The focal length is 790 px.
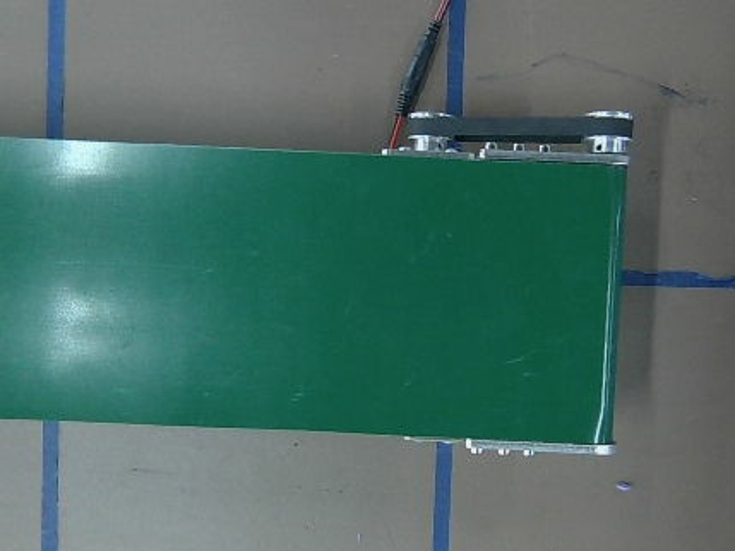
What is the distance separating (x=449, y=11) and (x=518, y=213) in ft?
0.484

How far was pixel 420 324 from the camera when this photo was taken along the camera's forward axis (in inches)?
16.48

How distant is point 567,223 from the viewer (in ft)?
1.346

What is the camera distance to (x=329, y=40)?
1.602 ft

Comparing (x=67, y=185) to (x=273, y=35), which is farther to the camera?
(x=273, y=35)

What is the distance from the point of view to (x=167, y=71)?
497 mm

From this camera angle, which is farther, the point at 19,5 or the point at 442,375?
the point at 19,5

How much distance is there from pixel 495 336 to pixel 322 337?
9.2 cm

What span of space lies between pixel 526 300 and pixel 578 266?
33 mm

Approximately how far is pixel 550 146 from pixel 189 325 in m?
0.218

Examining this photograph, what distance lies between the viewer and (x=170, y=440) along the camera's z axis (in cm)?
50.2

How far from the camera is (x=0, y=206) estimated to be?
1.439 ft

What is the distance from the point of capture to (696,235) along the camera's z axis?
0.472m

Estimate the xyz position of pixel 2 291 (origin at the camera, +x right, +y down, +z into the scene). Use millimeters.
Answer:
(-192, 9, 439)

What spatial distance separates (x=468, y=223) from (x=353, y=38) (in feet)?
0.490

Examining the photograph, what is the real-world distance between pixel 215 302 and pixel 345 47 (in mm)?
177

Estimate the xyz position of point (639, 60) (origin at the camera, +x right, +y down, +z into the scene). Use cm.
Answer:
(16.5, -13.1, 47.3)

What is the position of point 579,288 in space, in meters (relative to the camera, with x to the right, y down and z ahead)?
(0.112, 0.007, 0.411)

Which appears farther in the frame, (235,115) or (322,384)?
(235,115)

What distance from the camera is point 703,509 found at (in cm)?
47.5

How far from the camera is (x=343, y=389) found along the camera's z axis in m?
0.422
